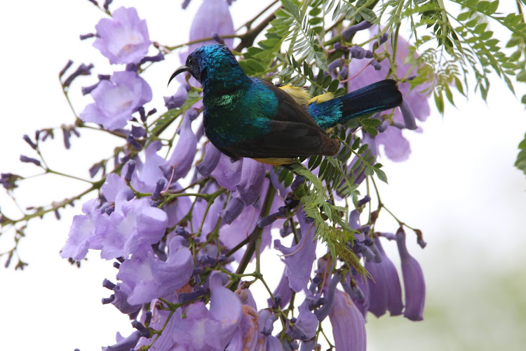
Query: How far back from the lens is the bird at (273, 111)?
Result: ~42.7 centimetres
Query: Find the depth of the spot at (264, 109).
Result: ~42.5 centimetres
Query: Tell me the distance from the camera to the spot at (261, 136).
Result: ~41.9 centimetres
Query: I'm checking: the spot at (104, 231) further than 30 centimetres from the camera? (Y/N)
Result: Y
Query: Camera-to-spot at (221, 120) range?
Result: ~42.5 centimetres
